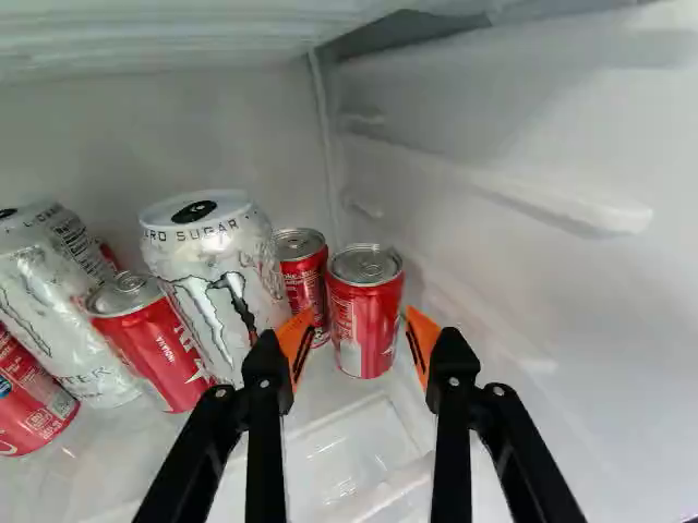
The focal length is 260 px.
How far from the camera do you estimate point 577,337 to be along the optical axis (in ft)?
0.409

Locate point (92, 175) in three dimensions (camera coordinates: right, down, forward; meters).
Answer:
(-0.249, -0.091, 0.233)

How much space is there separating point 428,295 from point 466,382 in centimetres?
11.0

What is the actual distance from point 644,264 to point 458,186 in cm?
9.7

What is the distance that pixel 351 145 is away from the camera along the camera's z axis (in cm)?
27.5

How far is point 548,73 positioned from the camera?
104 millimetres

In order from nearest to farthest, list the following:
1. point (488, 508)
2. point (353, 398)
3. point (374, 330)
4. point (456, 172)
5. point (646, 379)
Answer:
point (646, 379) < point (456, 172) < point (374, 330) < point (488, 508) < point (353, 398)

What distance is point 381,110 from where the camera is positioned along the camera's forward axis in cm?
21.4

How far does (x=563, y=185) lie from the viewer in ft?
0.366

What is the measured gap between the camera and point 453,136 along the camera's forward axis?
0.157 m

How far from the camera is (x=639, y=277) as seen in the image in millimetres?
97

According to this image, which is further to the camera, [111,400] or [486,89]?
[111,400]

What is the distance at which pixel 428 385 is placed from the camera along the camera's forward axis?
0.138 metres

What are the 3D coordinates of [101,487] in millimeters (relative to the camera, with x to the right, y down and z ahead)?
(-264, 218, 250)

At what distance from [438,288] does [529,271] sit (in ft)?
0.259

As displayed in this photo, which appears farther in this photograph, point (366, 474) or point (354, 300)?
point (366, 474)

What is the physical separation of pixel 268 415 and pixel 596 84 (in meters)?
0.180
